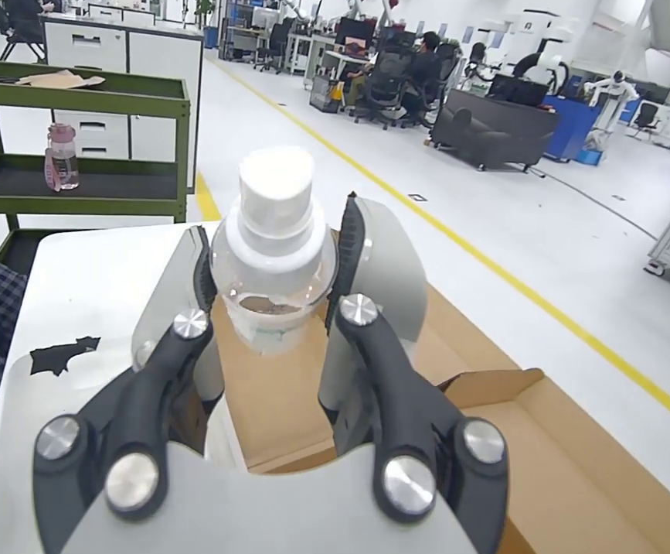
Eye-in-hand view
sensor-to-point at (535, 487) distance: 0.43 m.
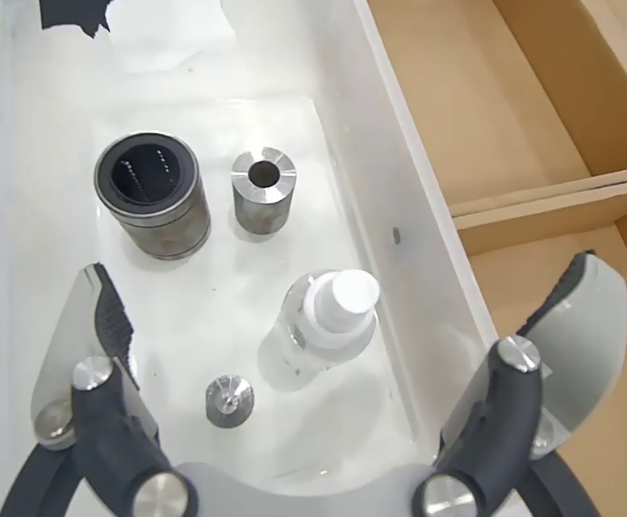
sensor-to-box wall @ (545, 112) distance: 0.33 m.
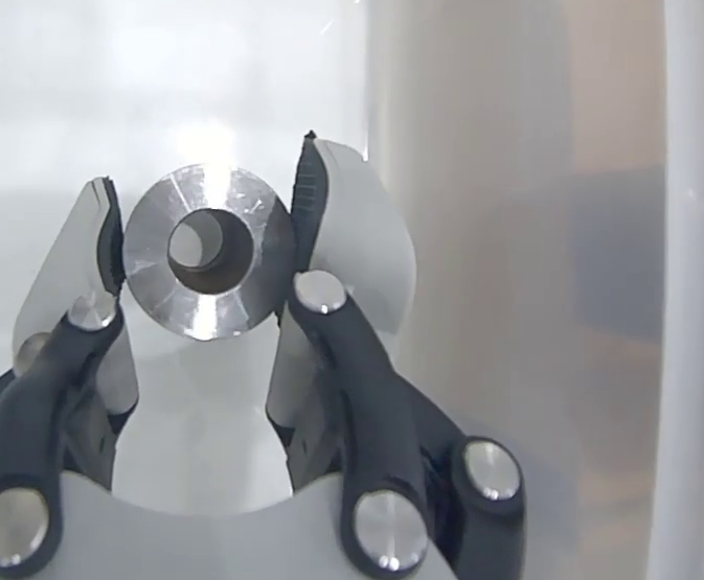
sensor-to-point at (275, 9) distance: 0.15 m.
